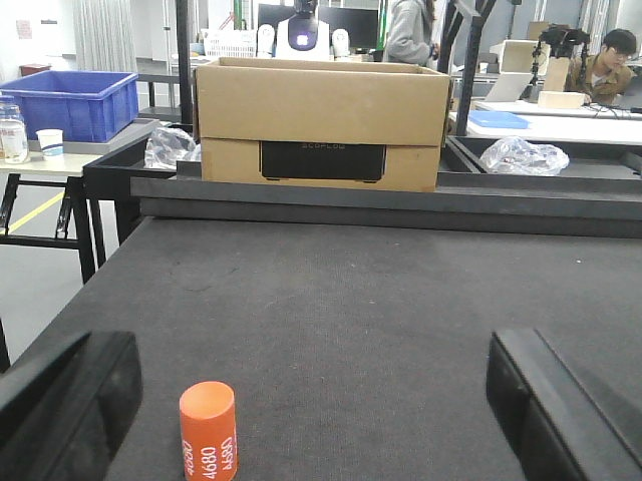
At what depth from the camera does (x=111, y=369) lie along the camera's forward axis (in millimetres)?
91

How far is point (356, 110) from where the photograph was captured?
90.1cm

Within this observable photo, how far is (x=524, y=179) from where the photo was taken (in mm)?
1246

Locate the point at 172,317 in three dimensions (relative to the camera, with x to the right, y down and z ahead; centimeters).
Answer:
(-18.1, 12.6, 65.5)

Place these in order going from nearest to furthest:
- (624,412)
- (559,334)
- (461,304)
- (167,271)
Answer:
(624,412)
(559,334)
(461,304)
(167,271)

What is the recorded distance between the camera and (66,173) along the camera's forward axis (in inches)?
52.08

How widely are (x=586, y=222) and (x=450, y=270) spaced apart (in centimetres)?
35.6

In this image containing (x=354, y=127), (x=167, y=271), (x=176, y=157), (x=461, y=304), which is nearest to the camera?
(x=461, y=304)

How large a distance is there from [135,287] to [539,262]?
658mm

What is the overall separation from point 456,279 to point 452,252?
4.02 inches

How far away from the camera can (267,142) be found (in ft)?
3.024

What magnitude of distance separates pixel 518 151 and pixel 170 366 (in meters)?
1.505

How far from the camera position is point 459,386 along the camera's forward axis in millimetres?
553

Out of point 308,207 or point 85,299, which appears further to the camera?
point 308,207

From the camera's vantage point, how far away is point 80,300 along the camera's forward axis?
68.6 centimetres

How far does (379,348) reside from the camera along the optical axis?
0.608 metres

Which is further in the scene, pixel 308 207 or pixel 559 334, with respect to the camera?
pixel 308 207

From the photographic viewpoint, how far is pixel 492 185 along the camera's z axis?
1245 mm

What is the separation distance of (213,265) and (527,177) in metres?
0.847

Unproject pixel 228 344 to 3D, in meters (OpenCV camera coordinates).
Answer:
(-0.099, 0.149, 0.604)

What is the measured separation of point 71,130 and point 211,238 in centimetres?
83.8

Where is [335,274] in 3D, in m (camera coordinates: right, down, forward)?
(0.040, 0.083, 0.779)

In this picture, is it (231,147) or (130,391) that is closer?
(130,391)
